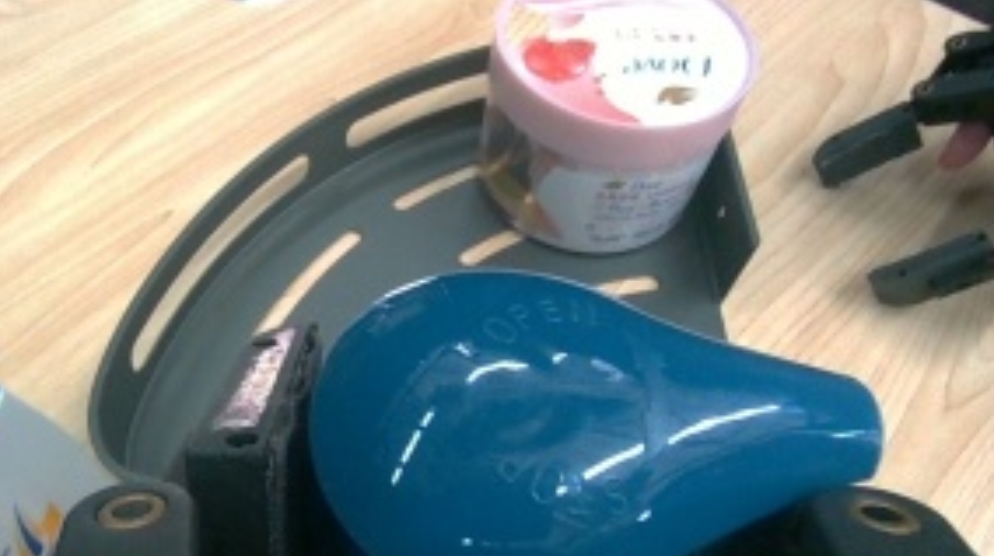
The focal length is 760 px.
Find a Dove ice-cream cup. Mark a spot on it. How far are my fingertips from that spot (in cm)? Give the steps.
Where the fingertips would meet: pixel (457, 411), depth: about 11.4 cm
Dove ice-cream cup: pixel (624, 54), depth: about 27.4 cm
Ahead = object depth - fingertip depth = 27.4 - 11.4 = 16.0 cm
Right of the fingertips: about 7.4 cm
Down from the fingertips: about -11.9 cm
Straight-line distance = sqrt(ahead^2 + right^2 + down^2) = sqrt(16.0^2 + 7.4^2 + (-11.9)^2) = 21.3 cm
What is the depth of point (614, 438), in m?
0.075
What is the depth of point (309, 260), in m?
0.312
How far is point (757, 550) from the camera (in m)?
0.081
